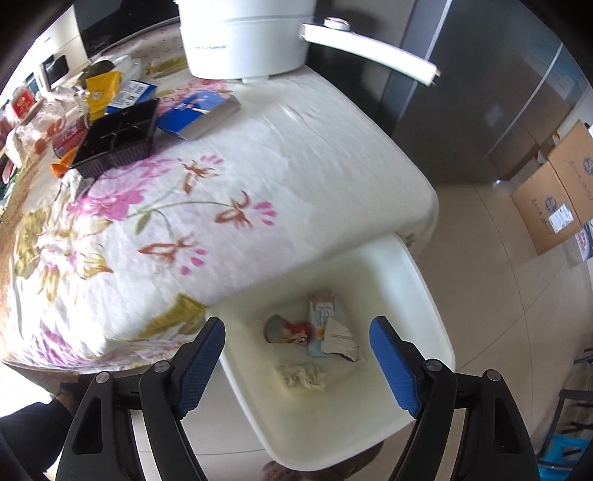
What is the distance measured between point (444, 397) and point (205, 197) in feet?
0.698

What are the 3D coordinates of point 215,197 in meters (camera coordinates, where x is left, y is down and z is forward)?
(0.073, -0.055, 0.187)

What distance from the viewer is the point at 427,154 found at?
424mm

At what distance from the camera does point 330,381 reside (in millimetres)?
389

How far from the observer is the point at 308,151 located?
0.710ft

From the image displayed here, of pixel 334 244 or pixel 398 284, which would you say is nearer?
pixel 334 244

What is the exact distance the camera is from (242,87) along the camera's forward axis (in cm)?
26.6

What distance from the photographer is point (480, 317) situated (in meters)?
0.485

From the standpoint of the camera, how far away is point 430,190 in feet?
0.699

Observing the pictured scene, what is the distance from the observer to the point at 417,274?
22.8cm

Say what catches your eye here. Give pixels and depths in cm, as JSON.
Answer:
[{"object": "crushed can", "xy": [285, 331], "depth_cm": 42.7}, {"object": "silvery wrapper", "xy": [342, 340], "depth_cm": 41.6}, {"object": "white bin", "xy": [426, 296], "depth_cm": 22.1}, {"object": "small carton", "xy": [322, 315], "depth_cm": 42.8}, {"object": "crumpled tissue", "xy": [302, 375], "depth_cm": 37.4}]

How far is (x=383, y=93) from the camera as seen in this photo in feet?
1.081

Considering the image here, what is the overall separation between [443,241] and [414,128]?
0.343 metres

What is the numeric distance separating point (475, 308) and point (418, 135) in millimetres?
486

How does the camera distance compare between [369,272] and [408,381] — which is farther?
[369,272]

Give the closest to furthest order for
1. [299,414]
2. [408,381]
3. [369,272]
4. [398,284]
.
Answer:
1. [408,381]
2. [398,284]
3. [369,272]
4. [299,414]

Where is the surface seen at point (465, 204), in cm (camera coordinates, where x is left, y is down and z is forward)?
(-57.3, -19.3, 60.9)

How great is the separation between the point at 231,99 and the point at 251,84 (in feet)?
0.315
